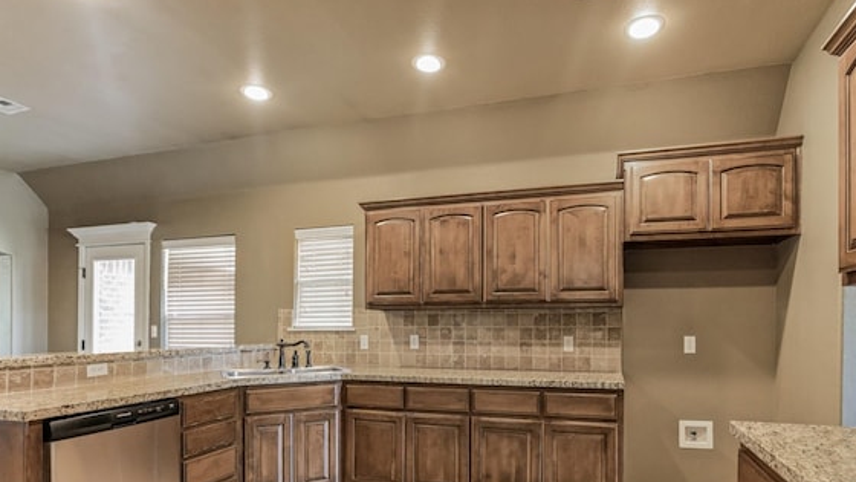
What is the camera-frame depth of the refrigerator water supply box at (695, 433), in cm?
335.0
